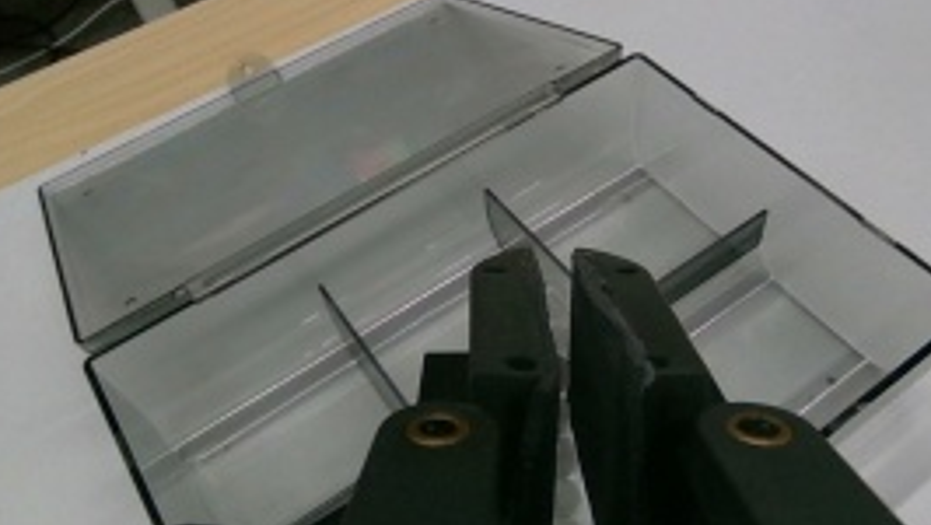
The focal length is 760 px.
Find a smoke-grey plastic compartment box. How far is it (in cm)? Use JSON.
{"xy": [187, 239], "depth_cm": 26.2}
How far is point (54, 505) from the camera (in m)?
0.21
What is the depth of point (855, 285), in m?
0.21
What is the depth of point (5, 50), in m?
1.30
